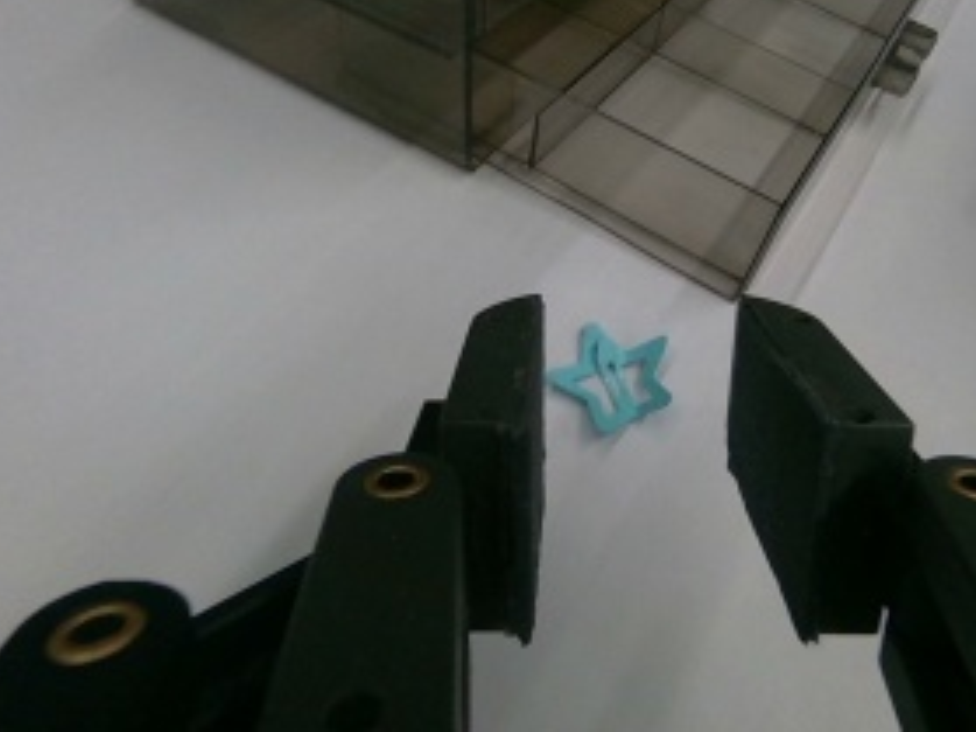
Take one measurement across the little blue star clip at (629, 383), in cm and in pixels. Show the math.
True size ≈ 2.5 cm
Edge pixels: (580, 334), (657, 411)
Size in the image = √((657 - 580)² + (411 - 334)²) = 109 px
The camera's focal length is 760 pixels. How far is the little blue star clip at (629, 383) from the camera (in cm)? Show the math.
Depth = focal length × true size / size in the image = 760 × 2.5 / 109 = 17.4 cm
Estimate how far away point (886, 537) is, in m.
0.07
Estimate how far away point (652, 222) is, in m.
0.20
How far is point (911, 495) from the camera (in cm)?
6.8
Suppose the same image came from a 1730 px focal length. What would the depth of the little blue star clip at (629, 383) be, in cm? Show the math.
Depth = focal length × true size / size in the image = 1730 × 2.5 / 109 = 39.7 cm
